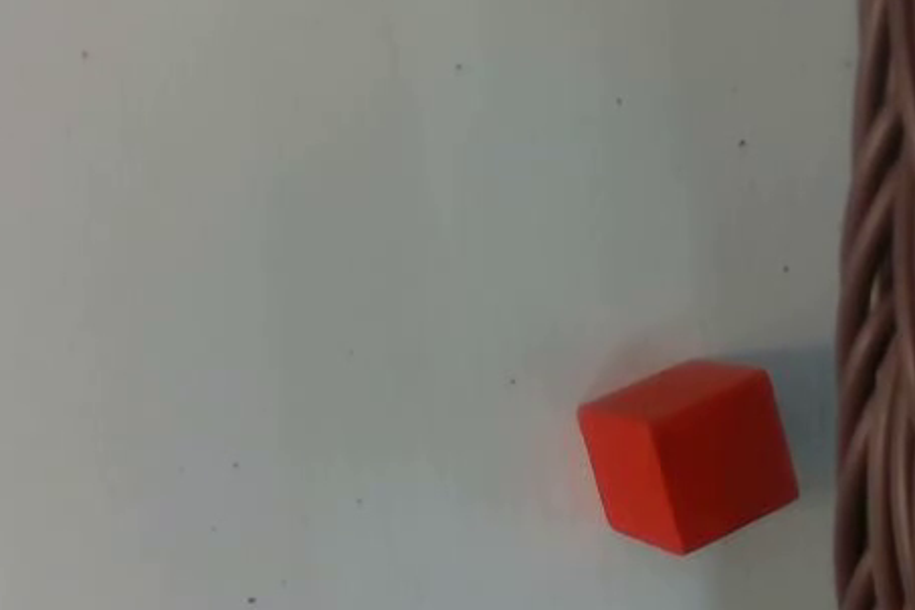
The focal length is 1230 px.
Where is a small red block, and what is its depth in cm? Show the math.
Position in the image: (689, 461)
Edge pixels: (599, 483), (783, 430)
Span in pixels = √((783 - 599)² + (483 - 430)²) = 191 px
True span ≈ 3.9 cm
Distance = focal length × true span / span in pixels = 1230 × 3.9 / 191 = 25.1 cm
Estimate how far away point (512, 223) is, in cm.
24.5
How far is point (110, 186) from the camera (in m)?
0.212
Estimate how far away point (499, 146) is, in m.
0.241
